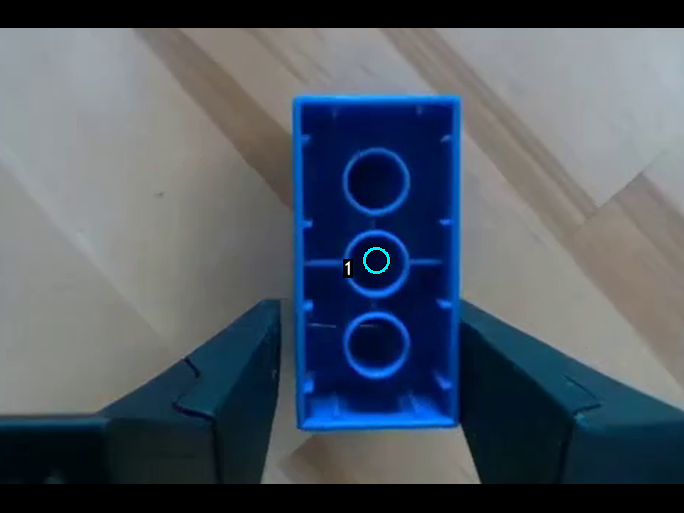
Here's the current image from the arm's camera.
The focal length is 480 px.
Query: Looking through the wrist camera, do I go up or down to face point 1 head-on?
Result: up
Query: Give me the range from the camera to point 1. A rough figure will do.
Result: 0.10 meters
